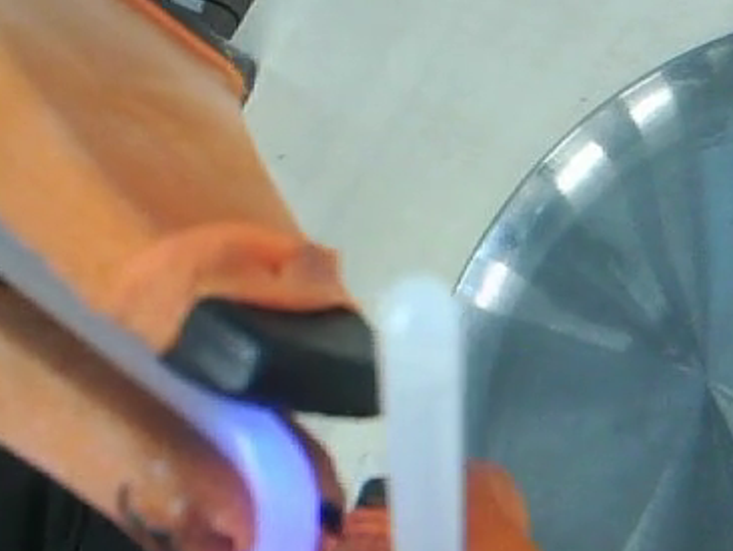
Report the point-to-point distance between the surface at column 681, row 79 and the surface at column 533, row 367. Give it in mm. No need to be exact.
126 mm
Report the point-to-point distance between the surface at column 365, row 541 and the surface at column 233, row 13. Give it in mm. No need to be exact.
1982 mm
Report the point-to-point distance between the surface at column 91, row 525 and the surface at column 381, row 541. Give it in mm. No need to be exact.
388 mm
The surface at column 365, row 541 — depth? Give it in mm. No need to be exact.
98 mm
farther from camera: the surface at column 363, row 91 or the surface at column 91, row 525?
the surface at column 363, row 91
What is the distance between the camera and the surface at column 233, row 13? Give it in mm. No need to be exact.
1985 mm
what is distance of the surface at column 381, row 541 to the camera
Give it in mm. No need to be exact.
97 mm
